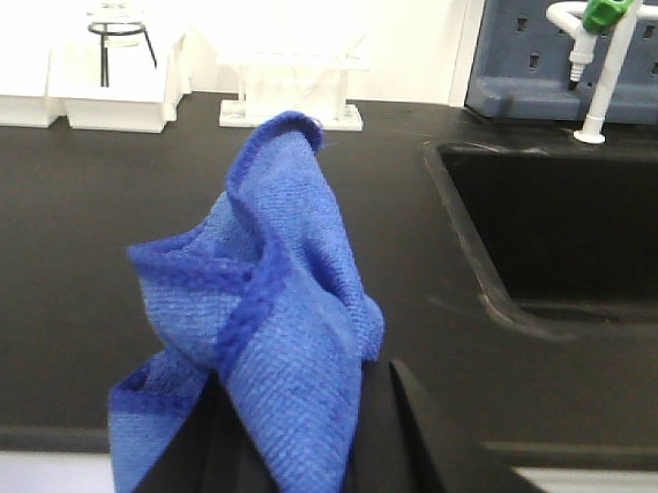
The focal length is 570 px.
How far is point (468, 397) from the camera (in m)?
0.434
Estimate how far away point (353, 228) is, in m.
0.633
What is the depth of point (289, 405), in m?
0.091
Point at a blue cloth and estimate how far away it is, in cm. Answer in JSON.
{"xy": [255, 298], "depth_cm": 10.2}
